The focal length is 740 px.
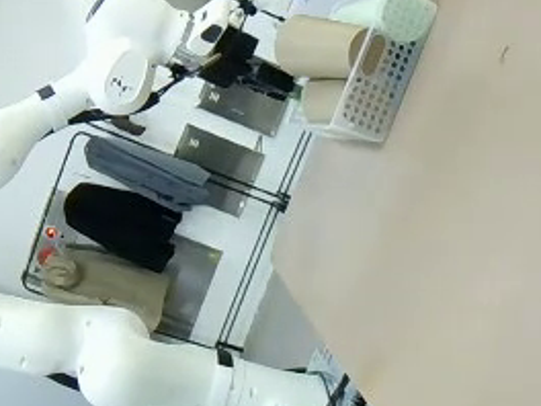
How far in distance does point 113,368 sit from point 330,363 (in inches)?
14.34

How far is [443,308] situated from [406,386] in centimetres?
7.6

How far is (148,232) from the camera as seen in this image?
420.7 cm

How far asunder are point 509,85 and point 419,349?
9.73 inches

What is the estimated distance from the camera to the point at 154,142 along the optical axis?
14.003ft

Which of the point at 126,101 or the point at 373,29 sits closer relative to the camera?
the point at 373,29

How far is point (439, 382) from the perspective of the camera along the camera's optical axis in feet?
1.85

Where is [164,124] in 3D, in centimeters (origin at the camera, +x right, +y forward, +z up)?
(-61.3, 425.8, 45.2)

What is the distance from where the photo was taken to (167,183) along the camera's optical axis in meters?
4.12

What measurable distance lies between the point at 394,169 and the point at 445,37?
16.3cm

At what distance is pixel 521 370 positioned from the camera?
0.47 meters

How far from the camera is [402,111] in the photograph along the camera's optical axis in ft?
2.87

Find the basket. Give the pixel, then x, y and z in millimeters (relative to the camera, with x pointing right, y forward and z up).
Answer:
(376, 74), at (119, 846, 148)

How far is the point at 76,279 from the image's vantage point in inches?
162.73

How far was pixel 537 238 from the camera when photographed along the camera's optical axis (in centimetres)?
50.4

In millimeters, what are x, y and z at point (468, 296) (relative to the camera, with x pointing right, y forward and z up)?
(154, 568, -73)
